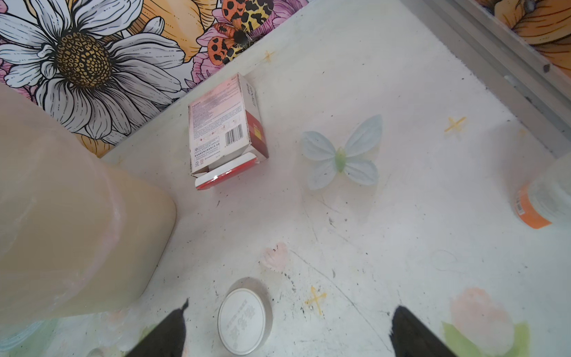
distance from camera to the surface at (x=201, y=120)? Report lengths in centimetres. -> The camera is 36.2 centimetres from the surface at (x=201, y=120).
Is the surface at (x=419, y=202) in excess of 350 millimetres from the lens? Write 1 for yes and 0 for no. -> 0
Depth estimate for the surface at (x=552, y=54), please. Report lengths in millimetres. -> Estimated at 265 millimetres.
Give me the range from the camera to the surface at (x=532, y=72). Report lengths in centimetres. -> It's about 26.0 centimetres away.
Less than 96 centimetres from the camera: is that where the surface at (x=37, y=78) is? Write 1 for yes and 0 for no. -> 1
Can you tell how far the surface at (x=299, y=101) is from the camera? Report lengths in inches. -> The camera is 14.0 inches from the surface at (x=299, y=101).
